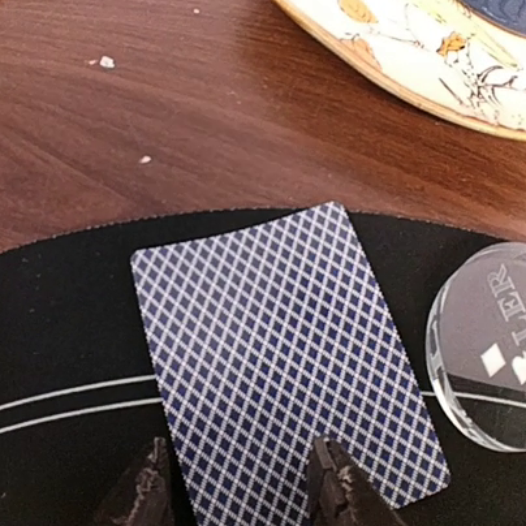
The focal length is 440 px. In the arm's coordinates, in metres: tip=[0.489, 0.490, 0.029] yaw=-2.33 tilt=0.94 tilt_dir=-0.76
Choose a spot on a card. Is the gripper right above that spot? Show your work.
Card: at (276, 346)
Spot straight below the gripper: (243, 462)
Error right in the image: about 0.010 m
Error up in the image: about 0.029 m
Image right, in the arm's axes = (cos(yaw), sin(yaw)) = (cos(-2.33), sin(-2.33)) = (-0.688, -0.725)
Image up, in the arm's axes = (-sin(yaw), cos(yaw)) = (0.725, -0.688)
Move = error right * image right + error up * image up = 0.010 * (-0.688, -0.725) + 0.029 * (0.725, -0.688) = (0.014, -0.027) m
Goal = tip + move = (0.489, 0.490) + (0.014, -0.027) = (0.503, 0.463) m
Length of the move = sqrt(0.014^2 + (-0.027)^2) = 0.030 m
Lined up (within 0.02 m)? 0.030 >= 0.02, so no
